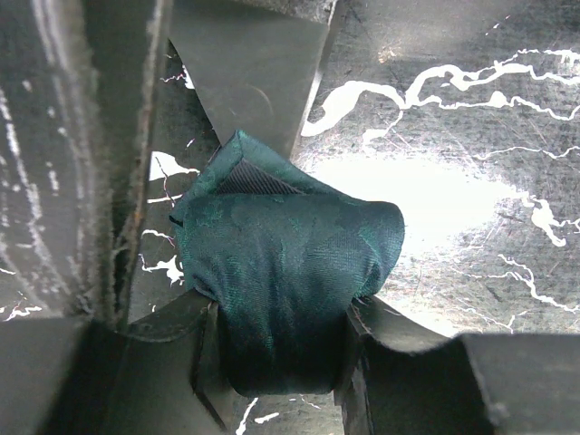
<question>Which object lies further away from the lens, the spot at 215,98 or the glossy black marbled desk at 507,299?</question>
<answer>The glossy black marbled desk at 507,299</answer>
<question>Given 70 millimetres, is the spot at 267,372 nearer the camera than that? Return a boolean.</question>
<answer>False</answer>
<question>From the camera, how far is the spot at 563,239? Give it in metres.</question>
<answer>0.158 metres</answer>
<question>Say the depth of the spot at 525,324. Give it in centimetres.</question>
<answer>15.9 centimetres</answer>
